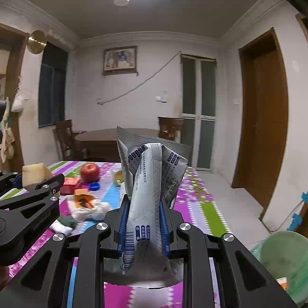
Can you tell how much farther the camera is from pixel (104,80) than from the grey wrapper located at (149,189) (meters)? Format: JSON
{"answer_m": 2.11}
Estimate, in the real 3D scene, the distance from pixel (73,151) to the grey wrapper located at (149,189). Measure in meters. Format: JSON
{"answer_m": 2.38}
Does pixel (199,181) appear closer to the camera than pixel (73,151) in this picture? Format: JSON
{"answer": true}
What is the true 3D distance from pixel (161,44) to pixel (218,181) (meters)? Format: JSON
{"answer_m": 2.60}
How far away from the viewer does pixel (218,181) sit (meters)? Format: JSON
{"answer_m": 2.31}
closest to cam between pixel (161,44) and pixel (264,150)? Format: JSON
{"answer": "pixel (264,150)"}
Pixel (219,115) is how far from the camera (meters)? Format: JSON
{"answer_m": 2.39}
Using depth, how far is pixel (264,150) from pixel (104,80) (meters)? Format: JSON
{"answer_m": 2.73}
